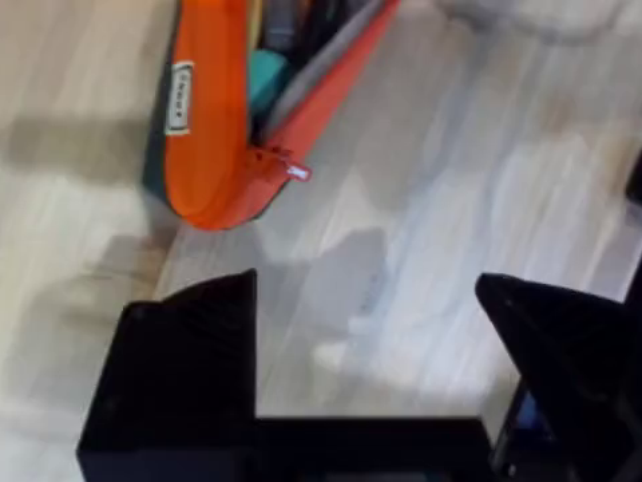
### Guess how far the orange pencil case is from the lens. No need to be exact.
The distance from the camera to the orange pencil case comes out to 24 cm.

